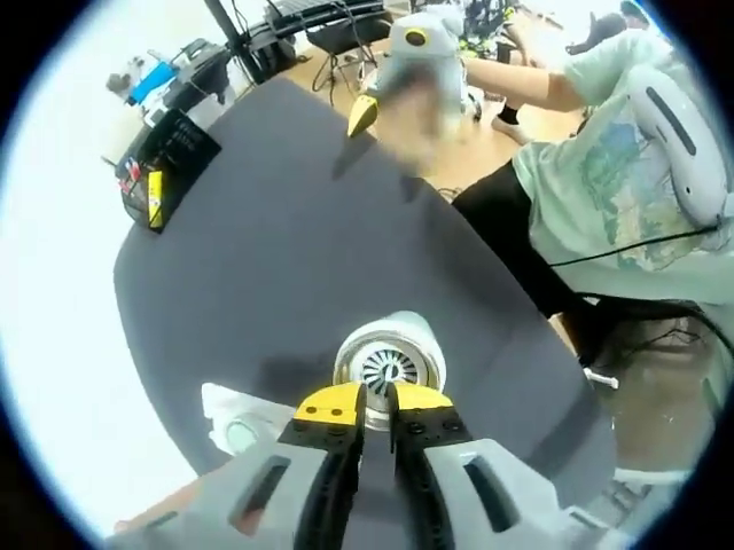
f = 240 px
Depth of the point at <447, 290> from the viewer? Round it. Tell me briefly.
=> I'd estimate 27 cm.
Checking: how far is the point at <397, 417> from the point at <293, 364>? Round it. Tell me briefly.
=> It comes to 23 cm.
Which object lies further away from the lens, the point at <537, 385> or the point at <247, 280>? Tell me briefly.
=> The point at <247, 280> is farther.
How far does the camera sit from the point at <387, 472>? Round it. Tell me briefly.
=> It's about 24 cm away.
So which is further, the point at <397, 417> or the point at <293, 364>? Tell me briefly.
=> The point at <293, 364> is the more distant one.
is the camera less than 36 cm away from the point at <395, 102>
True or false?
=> true
